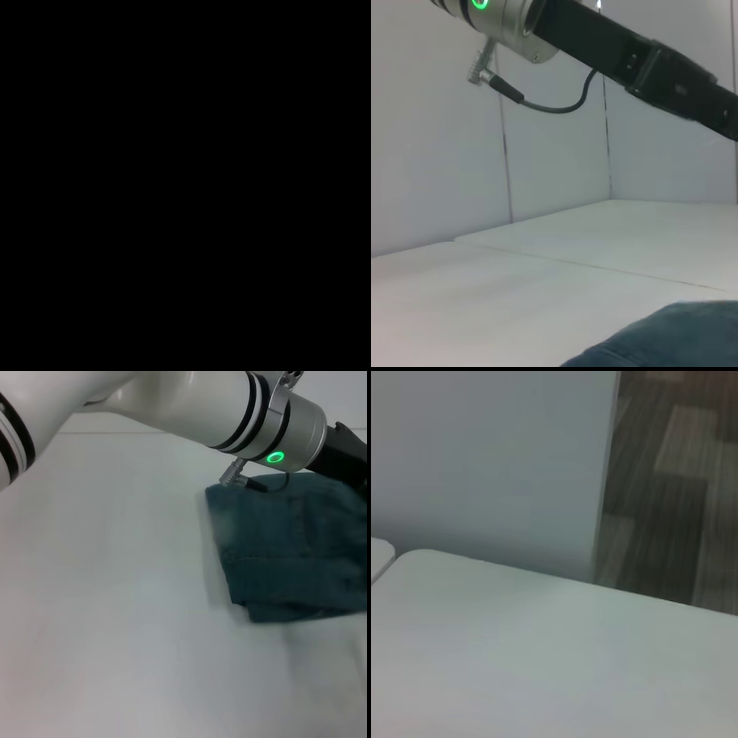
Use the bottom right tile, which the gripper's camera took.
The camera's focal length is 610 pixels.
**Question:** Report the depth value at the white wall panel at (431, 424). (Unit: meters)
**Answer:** Maybe 0.613 meters.

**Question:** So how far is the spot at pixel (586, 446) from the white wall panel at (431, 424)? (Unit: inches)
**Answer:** 6.3 inches

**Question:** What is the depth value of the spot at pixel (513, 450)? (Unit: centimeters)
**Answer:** Somewhere near 60.8 centimeters.

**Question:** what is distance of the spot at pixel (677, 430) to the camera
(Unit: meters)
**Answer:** Roughly 3.095 meters.

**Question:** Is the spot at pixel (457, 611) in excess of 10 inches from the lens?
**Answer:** Yes.

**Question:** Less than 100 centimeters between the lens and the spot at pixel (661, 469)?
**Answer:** No.

